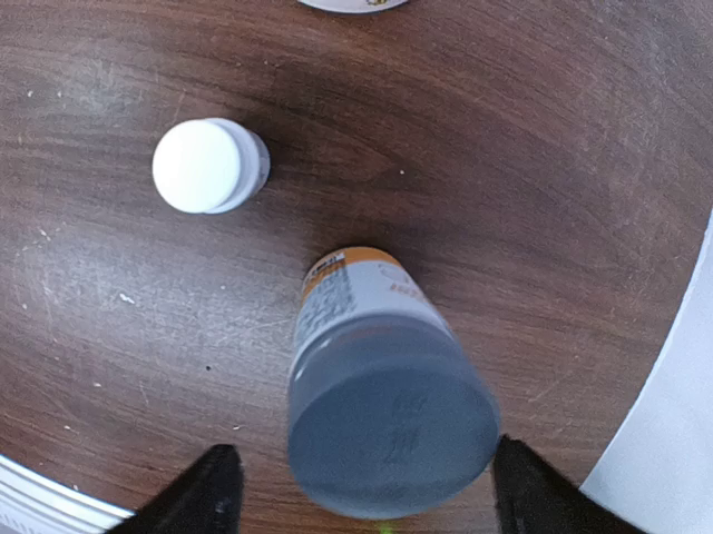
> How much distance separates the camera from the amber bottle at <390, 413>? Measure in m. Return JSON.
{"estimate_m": 0.071}
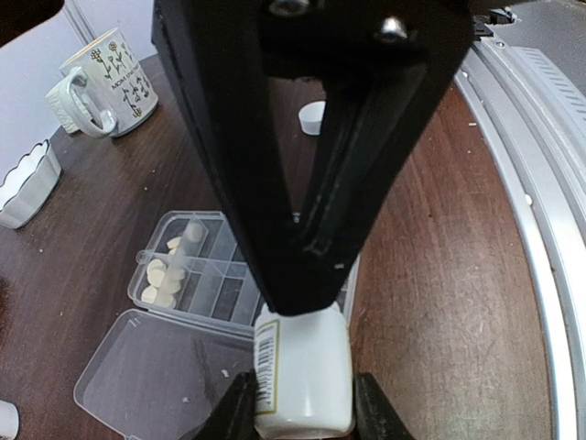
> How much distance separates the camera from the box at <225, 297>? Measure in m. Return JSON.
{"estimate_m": 0.162}
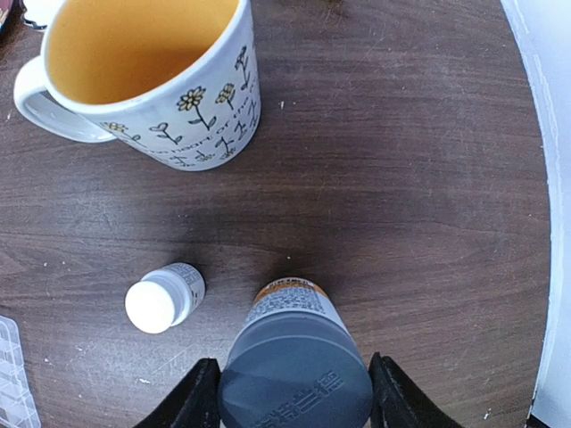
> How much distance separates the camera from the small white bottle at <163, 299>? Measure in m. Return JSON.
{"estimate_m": 0.138}
